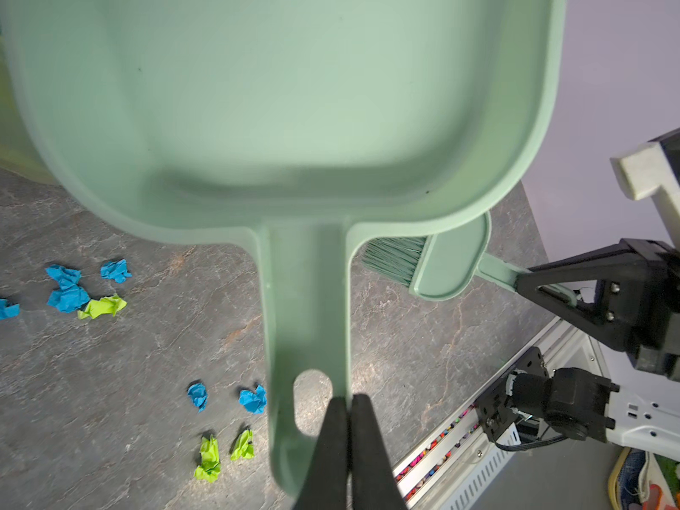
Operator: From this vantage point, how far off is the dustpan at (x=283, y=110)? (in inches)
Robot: I'd estimate 3.9 in.
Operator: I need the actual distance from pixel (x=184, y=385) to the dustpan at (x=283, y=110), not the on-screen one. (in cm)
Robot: Around 31.5 cm, point to point.
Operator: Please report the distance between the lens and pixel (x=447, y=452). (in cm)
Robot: Approximately 45.3 cm.
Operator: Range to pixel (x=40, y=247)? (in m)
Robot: 0.277 m, roughly.
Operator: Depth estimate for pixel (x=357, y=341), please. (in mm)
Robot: The depth is 407 mm.
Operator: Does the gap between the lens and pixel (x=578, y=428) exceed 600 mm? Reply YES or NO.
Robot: NO.
